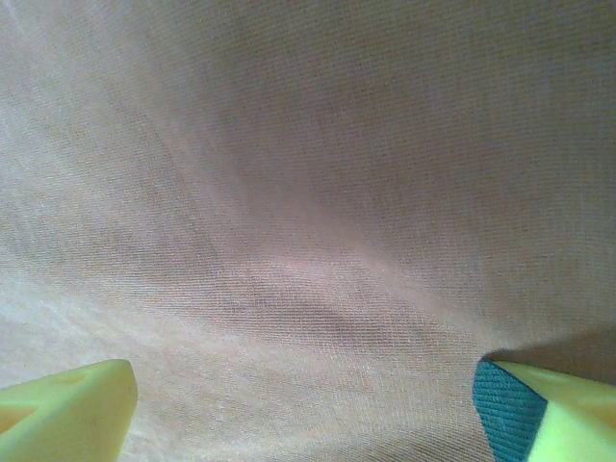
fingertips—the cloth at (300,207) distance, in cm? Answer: 4.3
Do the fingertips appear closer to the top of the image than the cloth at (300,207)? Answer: no
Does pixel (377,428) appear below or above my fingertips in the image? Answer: below
